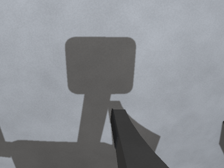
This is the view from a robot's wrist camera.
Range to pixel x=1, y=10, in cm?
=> 10 centimetres.
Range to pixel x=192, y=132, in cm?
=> 17 centimetres.
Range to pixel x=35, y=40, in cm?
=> 11 centimetres.
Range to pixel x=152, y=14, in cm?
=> 11 centimetres.
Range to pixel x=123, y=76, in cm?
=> 13 centimetres.
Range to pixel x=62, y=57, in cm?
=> 12 centimetres.
